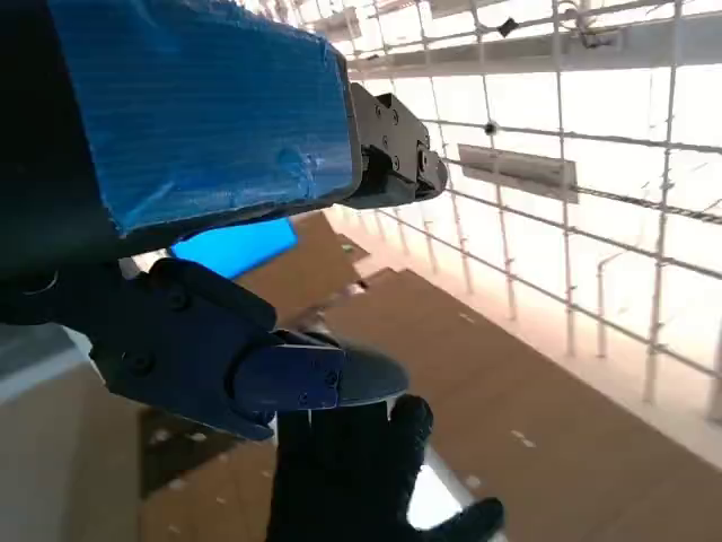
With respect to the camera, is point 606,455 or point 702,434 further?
point 702,434

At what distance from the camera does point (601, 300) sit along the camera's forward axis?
2717 millimetres

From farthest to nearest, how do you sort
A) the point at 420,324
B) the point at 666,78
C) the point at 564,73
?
the point at 420,324 → the point at 564,73 → the point at 666,78

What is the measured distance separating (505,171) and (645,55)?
121.7 cm

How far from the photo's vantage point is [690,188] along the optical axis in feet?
6.403

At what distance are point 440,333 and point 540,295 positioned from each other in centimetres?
94.6

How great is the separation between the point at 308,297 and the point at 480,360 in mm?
1989

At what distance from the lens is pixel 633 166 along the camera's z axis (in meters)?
2.146

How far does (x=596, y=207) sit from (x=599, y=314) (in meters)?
0.728

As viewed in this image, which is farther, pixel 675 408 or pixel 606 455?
pixel 675 408

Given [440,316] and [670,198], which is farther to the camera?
[440,316]

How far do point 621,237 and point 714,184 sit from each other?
0.581 meters

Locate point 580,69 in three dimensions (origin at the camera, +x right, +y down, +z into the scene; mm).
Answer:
(1068, -987, 2119)

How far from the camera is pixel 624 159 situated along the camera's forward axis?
7.119 feet

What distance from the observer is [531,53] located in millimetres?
2339

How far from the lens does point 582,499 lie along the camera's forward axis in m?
1.758

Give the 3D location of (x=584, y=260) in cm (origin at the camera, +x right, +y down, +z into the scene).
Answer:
(139.4, -8.4, 272.2)

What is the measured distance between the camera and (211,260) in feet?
4.150

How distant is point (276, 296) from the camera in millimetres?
4115

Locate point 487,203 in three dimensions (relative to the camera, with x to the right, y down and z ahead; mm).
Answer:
(974, -531, 3356)

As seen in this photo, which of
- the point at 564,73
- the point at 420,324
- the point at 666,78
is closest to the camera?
the point at 666,78

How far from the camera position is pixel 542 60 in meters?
2.305

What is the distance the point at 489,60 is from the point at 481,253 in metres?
1.561
